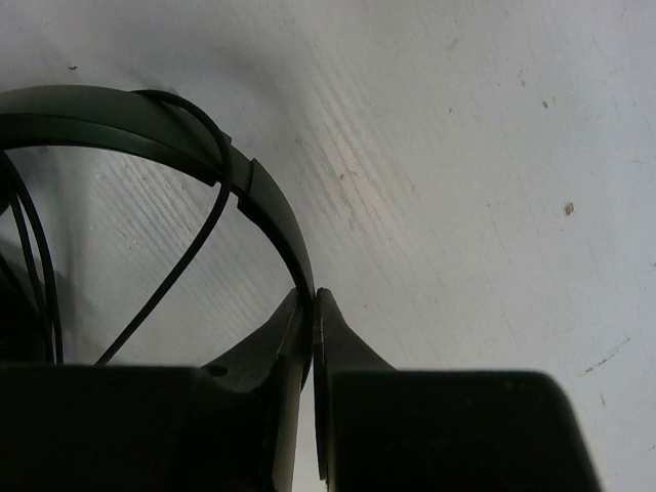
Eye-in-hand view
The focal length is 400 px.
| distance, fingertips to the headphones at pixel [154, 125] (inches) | 3 |
